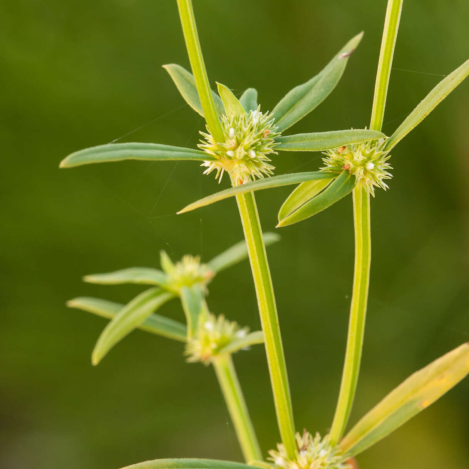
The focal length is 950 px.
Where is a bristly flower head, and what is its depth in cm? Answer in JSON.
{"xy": [242, 146], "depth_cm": 11.6}
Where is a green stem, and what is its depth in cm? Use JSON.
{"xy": [269, 321], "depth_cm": 11.6}
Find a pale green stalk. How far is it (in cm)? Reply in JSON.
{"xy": [362, 195], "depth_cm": 11.8}
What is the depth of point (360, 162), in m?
0.12
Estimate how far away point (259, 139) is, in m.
0.12
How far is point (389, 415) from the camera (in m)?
0.13
